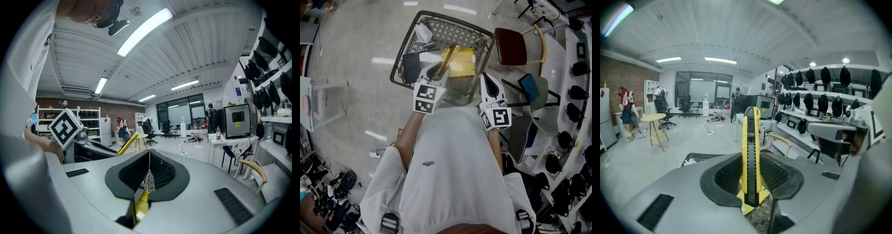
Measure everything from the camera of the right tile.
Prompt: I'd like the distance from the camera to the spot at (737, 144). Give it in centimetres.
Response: ~179.4 centimetres

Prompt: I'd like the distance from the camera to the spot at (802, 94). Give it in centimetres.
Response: ~104.8 centimetres

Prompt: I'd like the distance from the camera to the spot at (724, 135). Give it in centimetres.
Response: ~213.9 centimetres

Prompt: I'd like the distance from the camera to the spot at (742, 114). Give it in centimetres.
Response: ~183.7 centimetres

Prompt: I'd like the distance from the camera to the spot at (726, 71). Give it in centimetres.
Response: ~375.4 centimetres

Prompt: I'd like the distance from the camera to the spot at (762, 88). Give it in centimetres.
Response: ~471.6 centimetres

